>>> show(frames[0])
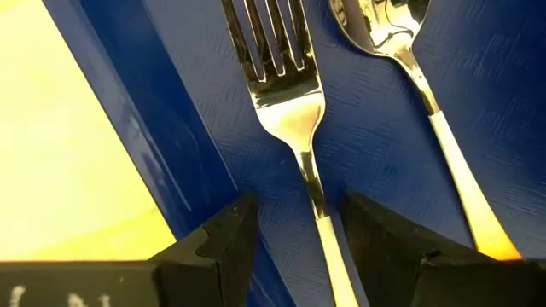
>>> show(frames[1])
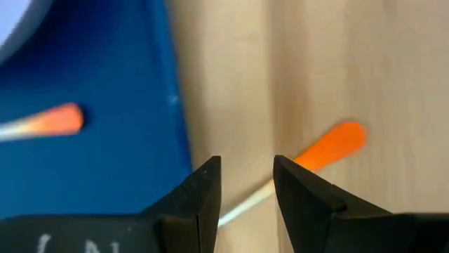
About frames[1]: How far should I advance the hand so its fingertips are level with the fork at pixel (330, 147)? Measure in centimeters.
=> 4.1 cm along the approach axis.
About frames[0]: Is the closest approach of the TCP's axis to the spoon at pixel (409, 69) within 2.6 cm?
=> No.
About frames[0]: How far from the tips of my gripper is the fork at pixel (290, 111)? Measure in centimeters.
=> My estimate: 3.7 cm.
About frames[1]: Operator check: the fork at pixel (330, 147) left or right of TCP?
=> Right, as far as I can tell.
